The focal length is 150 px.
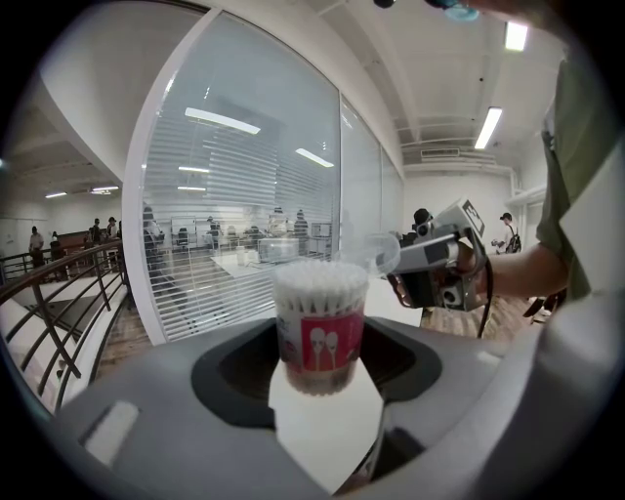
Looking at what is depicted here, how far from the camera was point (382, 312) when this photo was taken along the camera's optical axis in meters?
0.64

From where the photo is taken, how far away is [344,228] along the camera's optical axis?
1102mm

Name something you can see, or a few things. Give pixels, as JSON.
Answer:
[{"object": "white cotton swabs", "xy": [321, 282]}]

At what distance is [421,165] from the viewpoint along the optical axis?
108.27 inches

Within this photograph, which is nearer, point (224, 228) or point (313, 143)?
point (224, 228)

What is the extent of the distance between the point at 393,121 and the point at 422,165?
124.4 centimetres

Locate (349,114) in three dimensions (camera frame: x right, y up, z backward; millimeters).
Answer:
(316, 1191, -1024)

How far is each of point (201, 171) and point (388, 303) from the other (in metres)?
1.03

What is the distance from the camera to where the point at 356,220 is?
4.137ft

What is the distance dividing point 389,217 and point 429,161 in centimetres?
212.9

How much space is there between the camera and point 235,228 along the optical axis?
1.782 ft

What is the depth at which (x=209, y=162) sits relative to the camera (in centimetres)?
42.0

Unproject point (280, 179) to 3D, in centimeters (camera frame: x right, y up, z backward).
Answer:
(-15.8, 33.1, -65.9)

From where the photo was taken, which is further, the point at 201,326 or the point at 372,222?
the point at 372,222

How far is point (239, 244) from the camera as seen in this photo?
0.56 metres

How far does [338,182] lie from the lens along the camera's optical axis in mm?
989

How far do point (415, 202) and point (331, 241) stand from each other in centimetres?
340.2

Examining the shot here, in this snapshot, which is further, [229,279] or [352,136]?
[352,136]
